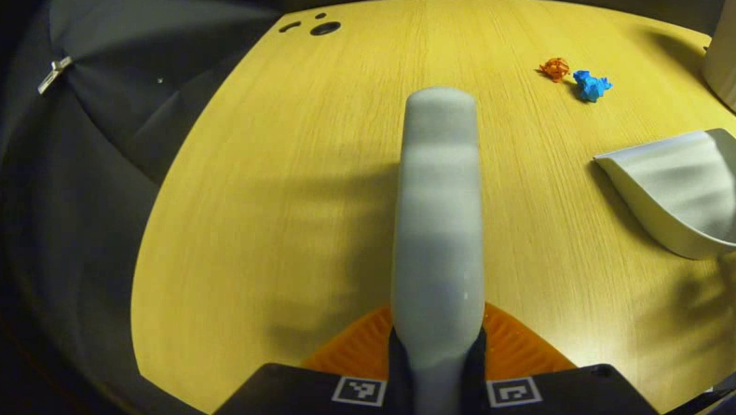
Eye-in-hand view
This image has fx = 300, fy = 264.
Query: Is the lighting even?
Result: No, the table is lit unevenly, with soft shadows and a bright patch near the bottom right.
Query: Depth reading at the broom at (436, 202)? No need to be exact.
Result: ~0.12 m
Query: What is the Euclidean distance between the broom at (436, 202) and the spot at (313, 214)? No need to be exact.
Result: ~0.15 m
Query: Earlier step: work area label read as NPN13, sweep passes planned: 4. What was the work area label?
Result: The work area label was NPN13.
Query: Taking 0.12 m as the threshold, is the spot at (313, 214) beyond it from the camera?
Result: yes
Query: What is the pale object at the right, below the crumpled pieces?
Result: It looks like a white dustpan or scoop.
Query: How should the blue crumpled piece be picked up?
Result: Close the fingers on it gently, since it looks light and easy to squash.
